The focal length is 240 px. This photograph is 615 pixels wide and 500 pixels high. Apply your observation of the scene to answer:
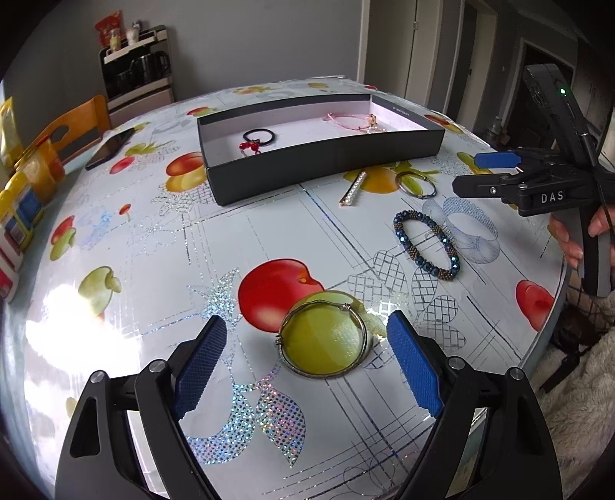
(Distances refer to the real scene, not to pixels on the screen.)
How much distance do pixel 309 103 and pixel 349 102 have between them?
75mm

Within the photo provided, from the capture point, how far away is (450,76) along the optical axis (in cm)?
161.7

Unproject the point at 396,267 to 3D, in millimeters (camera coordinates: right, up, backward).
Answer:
(62, -9, -160)

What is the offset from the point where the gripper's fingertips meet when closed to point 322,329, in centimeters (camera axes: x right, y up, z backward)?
(0.9, -0.8, -0.1)

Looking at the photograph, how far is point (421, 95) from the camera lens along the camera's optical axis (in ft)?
5.904

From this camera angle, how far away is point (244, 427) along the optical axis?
9.5cm

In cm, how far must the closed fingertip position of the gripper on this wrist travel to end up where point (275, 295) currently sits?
2.7

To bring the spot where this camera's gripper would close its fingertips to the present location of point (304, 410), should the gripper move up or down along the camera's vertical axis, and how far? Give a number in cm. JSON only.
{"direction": "down", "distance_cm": 4.5}

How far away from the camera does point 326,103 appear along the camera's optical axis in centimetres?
32.6

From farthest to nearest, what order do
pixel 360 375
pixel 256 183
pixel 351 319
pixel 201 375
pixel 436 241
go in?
pixel 256 183, pixel 436 241, pixel 351 319, pixel 360 375, pixel 201 375

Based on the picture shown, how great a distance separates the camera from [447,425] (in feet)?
0.137

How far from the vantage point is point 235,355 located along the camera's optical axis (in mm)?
121

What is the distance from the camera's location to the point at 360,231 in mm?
182

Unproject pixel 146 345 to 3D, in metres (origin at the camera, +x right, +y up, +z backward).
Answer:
(-0.104, -0.059, -0.118)

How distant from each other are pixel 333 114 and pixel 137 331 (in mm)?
390

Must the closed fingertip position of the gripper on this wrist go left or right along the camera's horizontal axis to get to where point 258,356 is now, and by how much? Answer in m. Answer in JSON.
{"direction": "left", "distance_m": 0.027}

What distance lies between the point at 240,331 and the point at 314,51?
68.08 inches

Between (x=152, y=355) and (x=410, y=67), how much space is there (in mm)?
2766

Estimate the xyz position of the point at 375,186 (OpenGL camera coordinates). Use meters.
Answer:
(0.067, 0.067, -0.221)

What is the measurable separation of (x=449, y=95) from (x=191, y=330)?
2.931 meters

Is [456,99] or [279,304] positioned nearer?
[279,304]

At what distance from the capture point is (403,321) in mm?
99

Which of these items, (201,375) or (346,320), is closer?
(201,375)

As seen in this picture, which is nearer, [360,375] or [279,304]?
[360,375]

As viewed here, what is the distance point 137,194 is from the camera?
22.2cm

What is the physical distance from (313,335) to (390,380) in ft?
0.168

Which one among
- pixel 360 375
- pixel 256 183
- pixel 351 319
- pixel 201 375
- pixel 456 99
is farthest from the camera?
pixel 456 99
